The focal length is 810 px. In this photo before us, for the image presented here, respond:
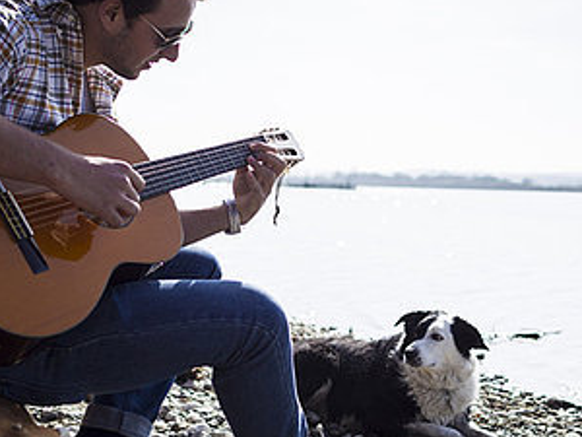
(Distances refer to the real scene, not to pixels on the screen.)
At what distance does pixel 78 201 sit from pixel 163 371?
2.39ft

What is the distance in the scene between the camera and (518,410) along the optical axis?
22.2 ft

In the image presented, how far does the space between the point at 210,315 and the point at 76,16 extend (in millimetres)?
1242

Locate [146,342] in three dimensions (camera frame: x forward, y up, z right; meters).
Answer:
(2.92, -0.44, -0.51)

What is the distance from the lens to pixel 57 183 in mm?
2664

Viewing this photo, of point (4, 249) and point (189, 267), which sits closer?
point (4, 249)

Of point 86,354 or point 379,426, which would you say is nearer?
point 86,354

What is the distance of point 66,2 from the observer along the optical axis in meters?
3.12

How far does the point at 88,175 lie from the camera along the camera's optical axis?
2.73m

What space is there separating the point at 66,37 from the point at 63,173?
70 centimetres

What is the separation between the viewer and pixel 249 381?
10.3 feet

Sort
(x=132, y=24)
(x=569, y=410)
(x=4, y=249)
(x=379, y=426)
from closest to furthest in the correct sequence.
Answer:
(x=4, y=249) < (x=132, y=24) < (x=379, y=426) < (x=569, y=410)

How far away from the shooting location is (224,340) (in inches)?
119

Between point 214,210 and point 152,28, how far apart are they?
37.4 inches

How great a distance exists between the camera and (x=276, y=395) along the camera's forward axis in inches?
126

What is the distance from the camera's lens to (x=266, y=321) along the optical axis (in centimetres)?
309

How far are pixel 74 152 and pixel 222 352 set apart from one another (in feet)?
2.95

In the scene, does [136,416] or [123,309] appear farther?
[136,416]

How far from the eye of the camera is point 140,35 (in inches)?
126

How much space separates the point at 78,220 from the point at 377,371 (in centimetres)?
312

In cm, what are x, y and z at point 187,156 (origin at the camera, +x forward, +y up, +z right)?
(357, 27, -45)

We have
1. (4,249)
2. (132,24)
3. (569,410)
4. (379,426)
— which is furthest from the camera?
(569,410)

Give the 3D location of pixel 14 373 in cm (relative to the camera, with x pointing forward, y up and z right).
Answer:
(286, -53, -94)
